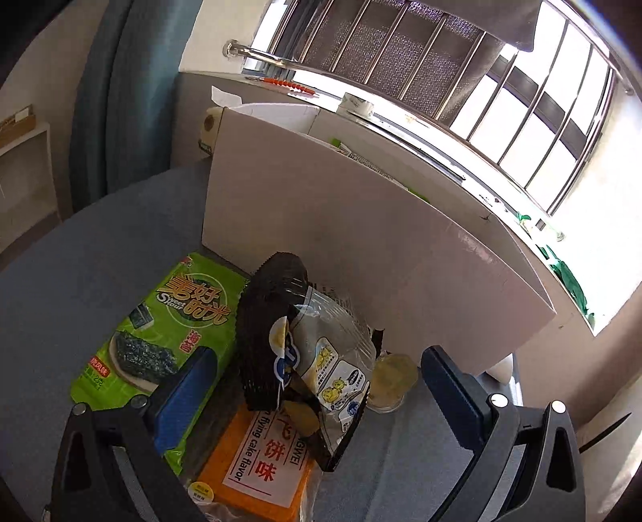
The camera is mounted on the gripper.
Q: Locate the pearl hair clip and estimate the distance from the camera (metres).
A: I don't see any pearl hair clip in this image.
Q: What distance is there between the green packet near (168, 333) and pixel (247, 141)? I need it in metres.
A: Pixel (247, 141) lies at a distance from the green packet near (168, 333) of about 0.125m.
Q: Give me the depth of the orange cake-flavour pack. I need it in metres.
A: Along the camera's viewing axis, the orange cake-flavour pack is 0.095m out.
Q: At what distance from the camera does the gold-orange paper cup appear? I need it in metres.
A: I'd need a view that shows the gold-orange paper cup, and this one doesn't.
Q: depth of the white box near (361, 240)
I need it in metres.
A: The white box near (361, 240) appears at a camera distance of 0.145m.
